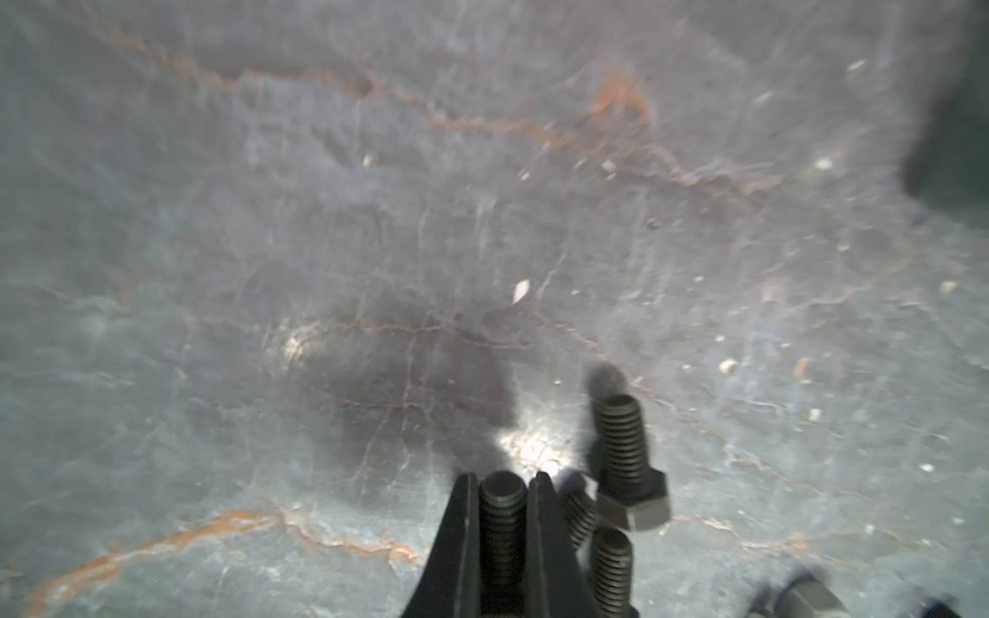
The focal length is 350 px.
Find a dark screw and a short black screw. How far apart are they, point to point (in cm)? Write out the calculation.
Dark screw: at (609, 544), depth ≈ 11.7 cm
Short black screw: at (616, 410), depth ≈ 10.5 cm
Offset in the image plane ≈ 4.6 cm
Depth offset = 11.7 - 10.5 = 1.2 cm
Total distance = sqrt(offset in the image plane^2 + depth offset^2) = sqrt(4.6^2 + 1.2^2) = 4.8 cm
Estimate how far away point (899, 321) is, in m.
0.13
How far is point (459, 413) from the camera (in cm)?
10.8
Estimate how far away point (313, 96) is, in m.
0.09
